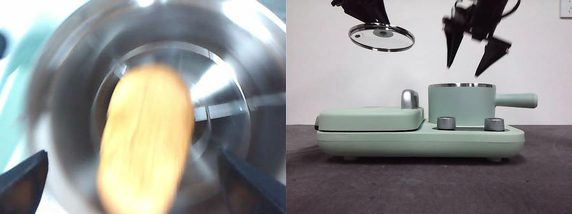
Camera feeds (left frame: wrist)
the potato at (146,143) approach depth from the jaw tips ... 0.031 metres.
the potato at (146,143) lateral displacement from the jaws ... 0.007 metres right.
